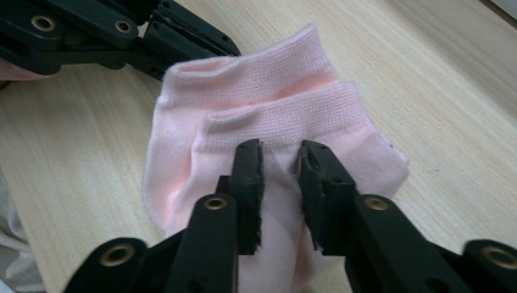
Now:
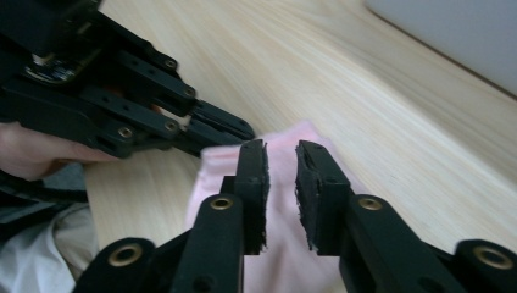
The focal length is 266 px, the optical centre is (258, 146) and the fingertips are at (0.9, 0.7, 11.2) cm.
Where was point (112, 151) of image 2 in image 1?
[20, 59]
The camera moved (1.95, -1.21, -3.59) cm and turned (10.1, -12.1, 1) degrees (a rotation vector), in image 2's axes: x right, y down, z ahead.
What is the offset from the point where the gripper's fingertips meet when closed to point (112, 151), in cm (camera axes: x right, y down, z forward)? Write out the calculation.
Same point in image 1: (20, 59)
Lens distortion: small
Without the rotation = (20, 59) rotated by (-10.1, 12.1, -1) degrees = (111, 120)
Disparity in y = 120 - 151 = -31 px
Pixels from centre = 120 - 146 = -26 px
Depth = (focal length * move down - pixels from centre * move ahead) / disparity = (266 * (-1.21) - (-26) * (-3.59)) / (-31) = (-321.86 - 93.34) / (-31) = -415.2 / (-31) = 13.4 cm
Right of the camera = (x - centre x) * depth / focal length = (112 - 258) * 13.4 / 266 = -7.4 cm
Down from the camera = (y - centre y) * depth / focal length = (151 - 146) * 13.4 / 266 = 0.3 cm
Offset = (right, down, depth) - fingertips = (-7.4, 0.3, 13.4) - (0.9, 0.7, 11.2) = (-8.3, -0.4, 2.2) cm
If I closed now, would that point be between the fingertips? no
